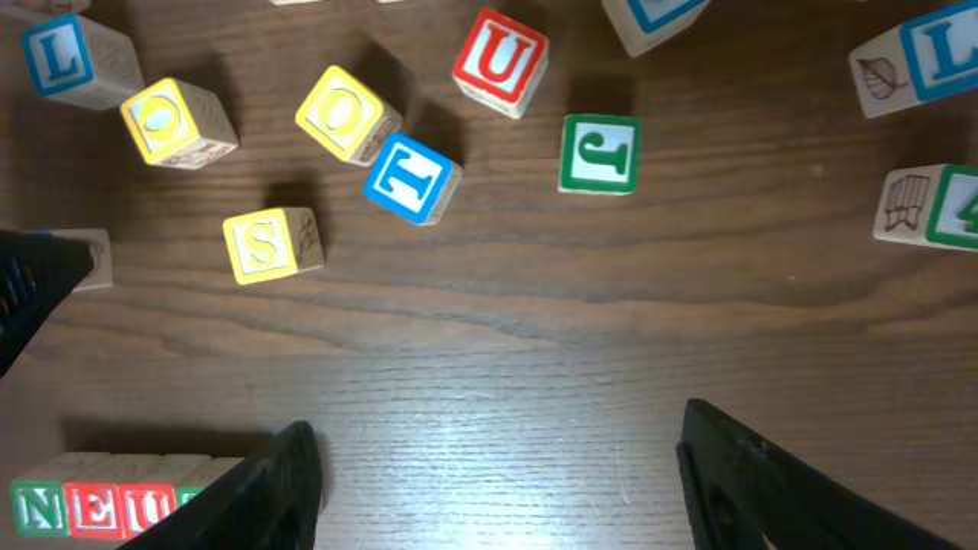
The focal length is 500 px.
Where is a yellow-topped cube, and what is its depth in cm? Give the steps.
Location: (269, 236)
Edge pixels: (230, 253), (316, 234)
Size in pixels = sqrt((316 - 230)^2 + (253 - 234)^2) = 88 px
True size ≈ 3.9 cm
Depth = focal length * true size / size in pixels = 500 * 3.9 / 88 = 22.2 cm
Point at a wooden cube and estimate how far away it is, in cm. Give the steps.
Location: (174, 115)
Edge pixels: (158, 82), (200, 167)
Size in pixels = sqrt((200 - 158)^2 + (167 - 82)^2) = 95 px
True size ≈ 4.1 cm
Depth = focal length * true size / size in pixels = 500 * 4.1 / 95 = 21.6 cm
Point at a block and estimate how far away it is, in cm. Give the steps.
Location: (500, 63)
Edge pixels: (464, 45), (538, 81)
Size in pixels = sqrt((538 - 464)^2 + (81 - 45)^2) = 82 px
True size ≈ 3.3 cm
Depth = focal length * true size / size in pixels = 500 * 3.3 / 82 = 20.1 cm
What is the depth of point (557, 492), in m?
0.247
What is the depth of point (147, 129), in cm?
21.9
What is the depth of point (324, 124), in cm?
20.9
